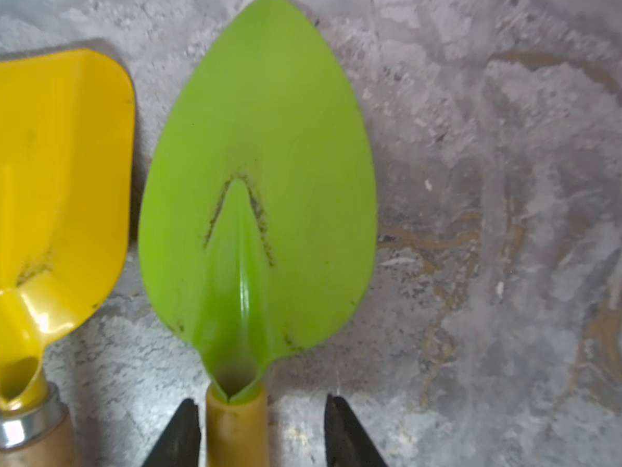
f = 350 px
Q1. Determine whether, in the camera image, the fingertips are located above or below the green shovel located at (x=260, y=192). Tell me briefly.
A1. In the camera image, the fingertips are below the green shovel located at (x=260, y=192).

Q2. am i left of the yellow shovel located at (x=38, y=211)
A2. no

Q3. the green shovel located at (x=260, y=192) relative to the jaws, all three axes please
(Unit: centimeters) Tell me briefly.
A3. 0.2cm left, 5.2cm up and 2.4cm forward in the hand's frame.

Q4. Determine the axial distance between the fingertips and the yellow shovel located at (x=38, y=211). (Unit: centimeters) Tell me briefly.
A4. 3.2cm or so.

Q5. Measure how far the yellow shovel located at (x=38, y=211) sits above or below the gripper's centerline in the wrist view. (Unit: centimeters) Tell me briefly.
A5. Looks like 4.3cm up.

